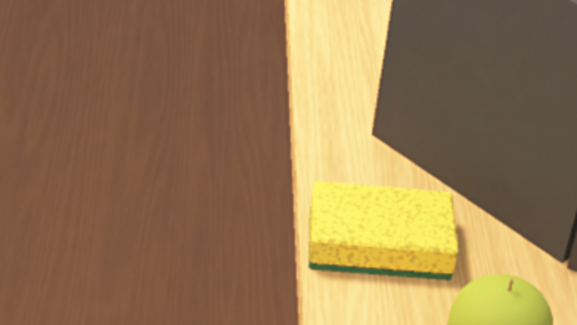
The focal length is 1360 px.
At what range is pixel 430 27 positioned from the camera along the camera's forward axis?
1.030 m

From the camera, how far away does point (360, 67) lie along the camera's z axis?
1.209 m

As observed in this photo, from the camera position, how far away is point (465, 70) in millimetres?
1020

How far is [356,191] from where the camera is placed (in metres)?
1.024

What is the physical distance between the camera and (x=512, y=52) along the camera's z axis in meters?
0.977

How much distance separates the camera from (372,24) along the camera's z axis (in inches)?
49.89

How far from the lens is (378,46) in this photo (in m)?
1.238

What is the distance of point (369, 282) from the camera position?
990mm
